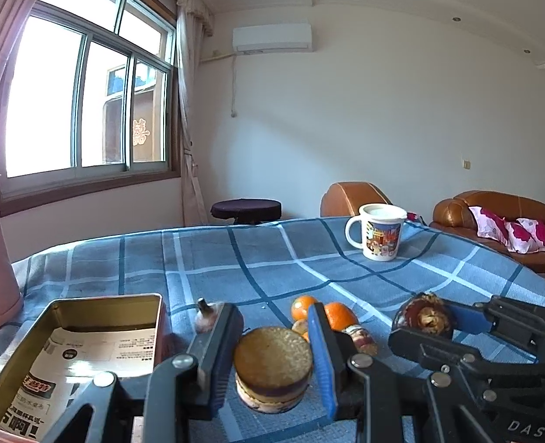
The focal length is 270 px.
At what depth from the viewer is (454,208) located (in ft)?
6.961

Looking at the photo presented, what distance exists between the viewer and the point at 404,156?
7.901ft

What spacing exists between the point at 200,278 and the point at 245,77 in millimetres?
2558

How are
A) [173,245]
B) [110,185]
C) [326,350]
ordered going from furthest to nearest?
[110,185], [173,245], [326,350]

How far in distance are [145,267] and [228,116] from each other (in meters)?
2.432

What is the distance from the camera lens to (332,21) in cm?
217.7

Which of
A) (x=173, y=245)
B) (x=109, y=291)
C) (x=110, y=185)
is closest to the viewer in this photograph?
(x=109, y=291)

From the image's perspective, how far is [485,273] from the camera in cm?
34.0

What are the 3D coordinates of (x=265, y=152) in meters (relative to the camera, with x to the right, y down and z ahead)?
(-0.064, -0.685, 2.572)

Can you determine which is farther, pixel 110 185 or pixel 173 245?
pixel 110 185

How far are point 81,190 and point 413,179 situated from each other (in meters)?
2.791

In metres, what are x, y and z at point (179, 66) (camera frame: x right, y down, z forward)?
(-0.829, -1.421, 2.014)

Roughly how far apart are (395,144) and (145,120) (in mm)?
2338

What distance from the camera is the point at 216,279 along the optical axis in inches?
15.75

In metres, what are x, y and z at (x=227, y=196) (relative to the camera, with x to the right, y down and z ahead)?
(-0.464, -0.262, 2.707)

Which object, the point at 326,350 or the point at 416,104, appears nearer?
the point at 326,350

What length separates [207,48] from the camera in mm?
2374

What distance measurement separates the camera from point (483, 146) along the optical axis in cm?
223.9

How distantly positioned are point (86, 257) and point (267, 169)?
7.606ft

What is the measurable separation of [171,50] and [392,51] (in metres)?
2.205

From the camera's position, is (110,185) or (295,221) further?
(110,185)

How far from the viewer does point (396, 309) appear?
0.315 metres

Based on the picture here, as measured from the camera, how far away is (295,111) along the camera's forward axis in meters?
2.450
